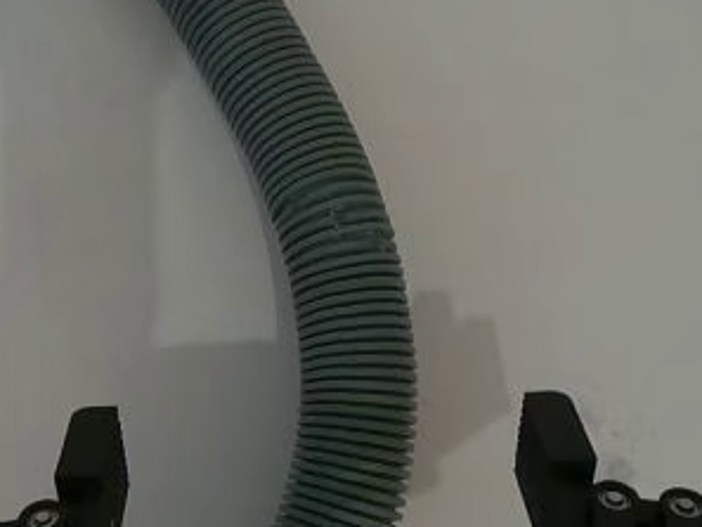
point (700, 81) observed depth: 20.4 cm
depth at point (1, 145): 19.3 cm
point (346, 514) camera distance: 17.3 cm
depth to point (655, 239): 19.7 cm
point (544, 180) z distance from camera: 19.7 cm
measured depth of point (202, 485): 19.2 cm
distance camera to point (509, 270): 19.4 cm
